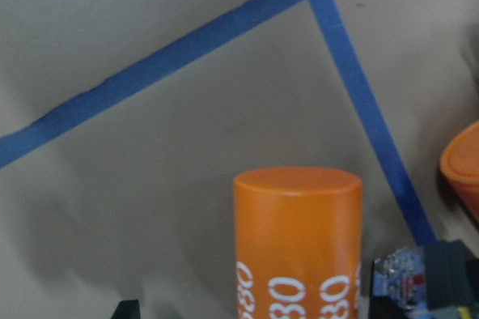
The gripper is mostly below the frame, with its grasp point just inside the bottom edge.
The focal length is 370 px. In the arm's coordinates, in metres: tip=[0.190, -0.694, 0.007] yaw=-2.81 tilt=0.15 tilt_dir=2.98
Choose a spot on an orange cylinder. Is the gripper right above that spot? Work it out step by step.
Orange cylinder: at (298, 214)
Going straight down, the gripper lands at: (251, 306)
Gap right in the picture ≈ 0.008 m
Gap up in the picture ≈ 0.050 m
Picture right, in the arm's axes = (cos(yaw), sin(yaw)) = (cos(-2.81), sin(-2.81)) = (-0.946, -0.326)
Picture up, in the arm's axes = (-sin(yaw), cos(yaw)) = (0.326, -0.946)
Move = gap right × picture right + gap up × picture up = 0.008 × (-0.946, -0.326) + 0.050 × (0.326, -0.946) = (0.009, -0.050) m
Target = tip + move = (0.190, -0.694) + (0.009, -0.050) = (0.199, -0.744) m
Distance to move = √(0.009² + (-0.050)²) = 0.051 m
Lined up (within 0.02 m)? 0.051 ≥ 0.02, so no
